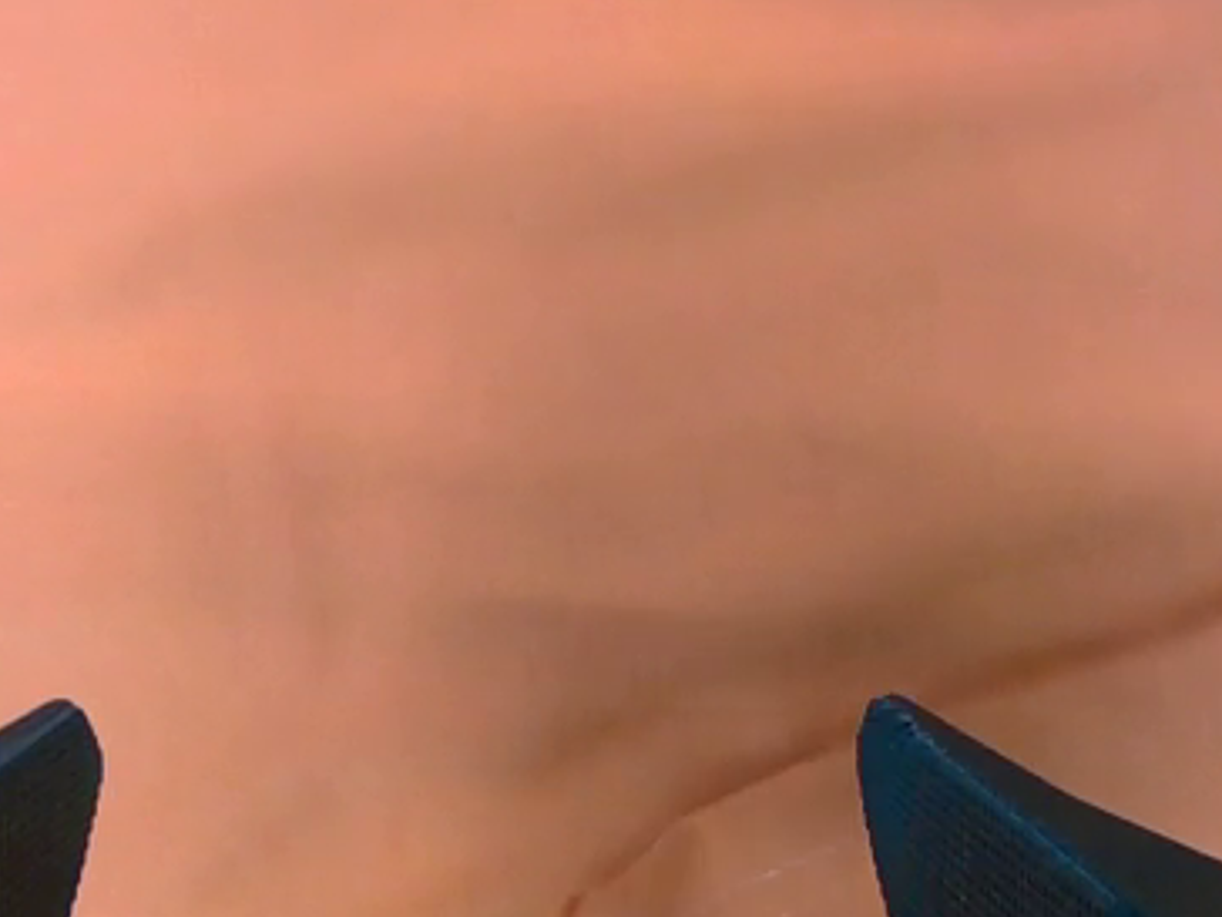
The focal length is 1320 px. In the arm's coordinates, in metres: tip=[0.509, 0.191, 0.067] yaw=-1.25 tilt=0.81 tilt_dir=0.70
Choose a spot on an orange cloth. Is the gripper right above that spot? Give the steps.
Orange cloth: at (441, 280)
Where the gripper would land: (591, 653)
Error right in the picture ≈ -0.022 m
Error up in the picture ≈ 0.052 m
Picture right, in the arm's axes = (cos(yaw), sin(yaw)) = (cos(-1.25), sin(-1.25)) = (0.315, -0.949)
Picture up, in the arm's axes = (-sin(yaw), cos(yaw)) = (0.949, 0.315)
Move = error right * picture right + error up * picture up = -0.022 * (0.315, -0.949) + 0.052 * (0.949, 0.315) = (0.042, 0.037) m
Goal = tip + move = (0.509, 0.191) + (0.042, 0.037) = (0.551, 0.228) m
Distance to move = sqrt(0.042^2 + 0.037^2) = 0.056 m
Lined up (within 0.02 m)? 0.056 >= 0.02, so no
